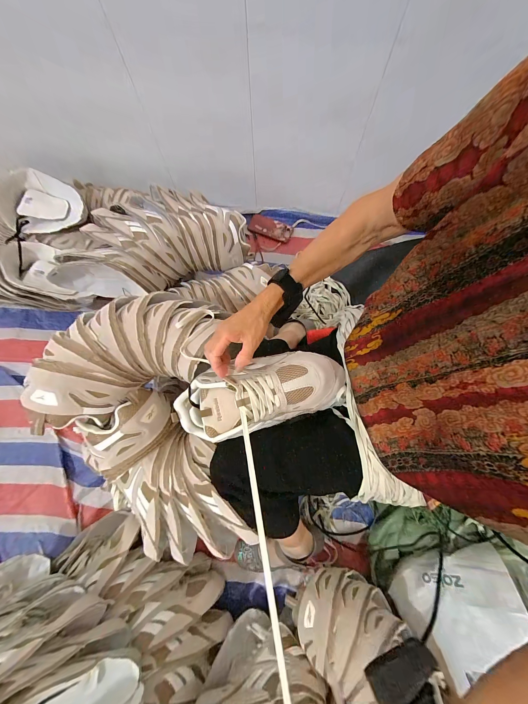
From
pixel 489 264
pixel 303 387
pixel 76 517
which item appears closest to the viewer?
pixel 489 264

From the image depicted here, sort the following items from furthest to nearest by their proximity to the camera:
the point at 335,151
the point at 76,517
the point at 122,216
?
the point at 335,151 → the point at 76,517 → the point at 122,216

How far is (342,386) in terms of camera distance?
1.284ft

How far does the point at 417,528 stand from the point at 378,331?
20.92 inches

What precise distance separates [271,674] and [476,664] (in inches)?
14.20

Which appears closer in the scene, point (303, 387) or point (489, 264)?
point (489, 264)

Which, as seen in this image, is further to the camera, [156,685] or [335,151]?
[335,151]

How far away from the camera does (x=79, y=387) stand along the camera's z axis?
0.350m

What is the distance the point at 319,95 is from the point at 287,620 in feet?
3.911

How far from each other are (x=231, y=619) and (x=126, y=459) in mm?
466

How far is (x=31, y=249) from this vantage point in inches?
25.76

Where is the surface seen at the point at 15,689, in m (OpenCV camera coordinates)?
(-0.364, 0.493, 0.341)

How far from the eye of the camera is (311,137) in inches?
24.81

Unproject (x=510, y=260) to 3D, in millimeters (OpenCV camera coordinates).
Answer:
(180, -67, 171)

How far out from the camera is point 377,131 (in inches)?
23.94

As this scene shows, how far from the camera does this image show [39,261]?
662mm

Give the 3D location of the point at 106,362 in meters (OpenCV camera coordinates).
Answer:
(-0.255, 0.017, 0.376)

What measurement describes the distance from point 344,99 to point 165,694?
51.26 inches

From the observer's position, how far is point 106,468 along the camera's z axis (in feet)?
1.286

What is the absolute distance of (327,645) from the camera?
16.50 inches

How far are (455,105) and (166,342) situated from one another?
92.1cm

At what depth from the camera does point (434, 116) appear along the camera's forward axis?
0.612 metres

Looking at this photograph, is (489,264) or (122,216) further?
(122,216)
